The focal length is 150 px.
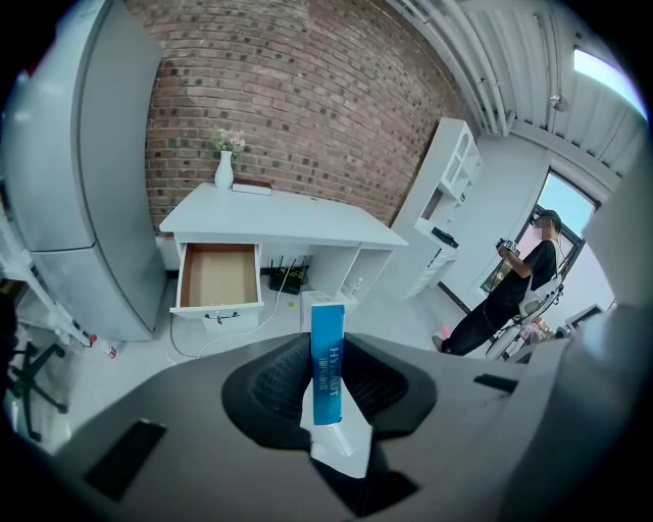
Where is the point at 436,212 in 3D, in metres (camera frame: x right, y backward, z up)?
(1.381, -1.635, 0.611)

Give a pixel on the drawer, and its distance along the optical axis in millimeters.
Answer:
(218, 277), 544 millimeters

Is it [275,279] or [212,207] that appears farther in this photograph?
[275,279]

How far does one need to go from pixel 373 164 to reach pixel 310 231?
912mm

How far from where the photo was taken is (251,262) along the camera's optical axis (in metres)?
0.627

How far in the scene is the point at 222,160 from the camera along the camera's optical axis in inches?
23.63

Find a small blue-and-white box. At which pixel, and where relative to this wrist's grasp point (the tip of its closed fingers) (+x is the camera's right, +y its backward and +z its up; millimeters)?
(328,360), offset (-7, 22, -10)

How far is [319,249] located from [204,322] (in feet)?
2.936

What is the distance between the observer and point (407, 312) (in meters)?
1.443

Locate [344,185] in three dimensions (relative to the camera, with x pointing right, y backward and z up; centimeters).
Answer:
(13.9, -108.6, 57.8)

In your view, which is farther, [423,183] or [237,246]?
[423,183]

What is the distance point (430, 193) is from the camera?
114.3cm

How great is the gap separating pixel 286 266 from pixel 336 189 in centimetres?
74.0

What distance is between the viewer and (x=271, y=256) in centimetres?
111.7

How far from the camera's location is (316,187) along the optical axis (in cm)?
101.6

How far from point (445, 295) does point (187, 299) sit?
9.371 feet

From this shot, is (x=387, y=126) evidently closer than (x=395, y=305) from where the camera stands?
Yes

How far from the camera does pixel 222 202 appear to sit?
1.804 feet

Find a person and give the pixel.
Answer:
(514, 281)

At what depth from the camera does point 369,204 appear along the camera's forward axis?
129.9 centimetres
